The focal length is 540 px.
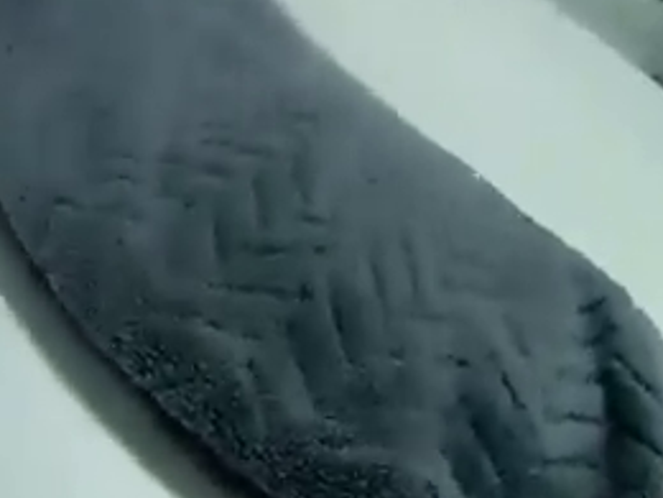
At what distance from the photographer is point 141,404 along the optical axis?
0.133 metres

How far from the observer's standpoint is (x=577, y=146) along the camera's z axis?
0.366 meters

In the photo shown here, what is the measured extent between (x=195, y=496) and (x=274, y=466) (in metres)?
0.024

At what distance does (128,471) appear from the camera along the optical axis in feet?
0.392

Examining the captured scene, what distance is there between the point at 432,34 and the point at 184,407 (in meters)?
0.379

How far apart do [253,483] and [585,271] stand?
110 millimetres

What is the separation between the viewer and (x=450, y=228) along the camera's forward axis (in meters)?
0.145

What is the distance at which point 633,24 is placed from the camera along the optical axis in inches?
82.05

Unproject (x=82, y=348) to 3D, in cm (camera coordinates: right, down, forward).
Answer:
(-7.1, 2.2, 13.8)

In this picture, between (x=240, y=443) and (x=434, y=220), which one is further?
(x=434, y=220)

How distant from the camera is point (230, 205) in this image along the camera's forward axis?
14.1 centimetres

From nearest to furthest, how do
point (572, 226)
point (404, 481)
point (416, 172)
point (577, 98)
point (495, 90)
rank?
point (404, 481)
point (416, 172)
point (572, 226)
point (495, 90)
point (577, 98)

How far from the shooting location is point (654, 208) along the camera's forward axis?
348mm

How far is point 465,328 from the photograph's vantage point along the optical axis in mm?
126

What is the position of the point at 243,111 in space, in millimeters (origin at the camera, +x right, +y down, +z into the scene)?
(-29, -41, 161)

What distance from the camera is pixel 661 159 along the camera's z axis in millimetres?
449

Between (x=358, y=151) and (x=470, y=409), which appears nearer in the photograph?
(x=470, y=409)

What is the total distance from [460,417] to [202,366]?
0.061 m

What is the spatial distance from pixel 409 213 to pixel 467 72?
0.913 feet

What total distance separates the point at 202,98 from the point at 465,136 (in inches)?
7.13

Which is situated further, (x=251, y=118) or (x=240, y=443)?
(x=251, y=118)

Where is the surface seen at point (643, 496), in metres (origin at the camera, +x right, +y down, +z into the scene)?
(0.070, 0.057, 0.100)

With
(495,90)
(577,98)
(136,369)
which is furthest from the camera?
(577,98)
